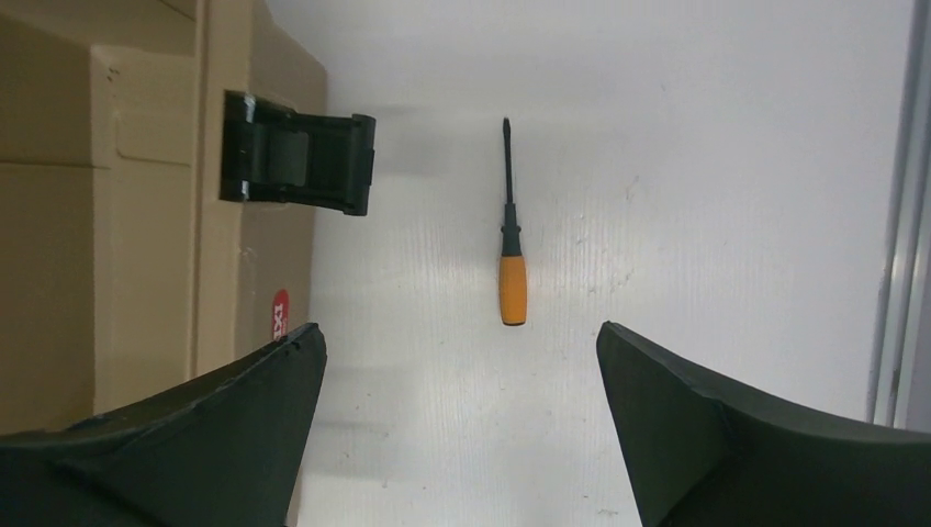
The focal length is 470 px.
> When passing the screwdriver located at (512, 273) over to the red label located at (279, 304), does the object travel rightward in the photo?
no
> Suppose the red label located at (279, 304) stays put and the screwdriver located at (512, 273) is blown toward it. Would the screwdriver located at (512, 273) drift to the right in the photo?
no
